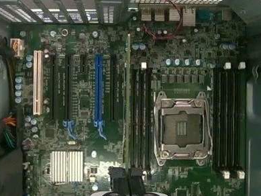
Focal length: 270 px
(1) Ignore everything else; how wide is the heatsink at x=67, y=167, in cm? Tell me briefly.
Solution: The real width of the heatsink at x=67, y=167 is roughly 4.5 centimetres.
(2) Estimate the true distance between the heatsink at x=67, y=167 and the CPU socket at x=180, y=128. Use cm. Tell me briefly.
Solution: The distance separating the heatsink at x=67, y=167 and the CPU socket at x=180, y=128 is roughly 16.4 centimetres.
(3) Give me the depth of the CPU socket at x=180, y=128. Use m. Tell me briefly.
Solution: In this image, the depth of the CPU socket at x=180, y=128 is roughly 0.364 metres.
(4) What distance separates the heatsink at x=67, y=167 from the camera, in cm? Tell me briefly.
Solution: The heatsink at x=67, y=167 is at a depth of 36.0 centimetres.
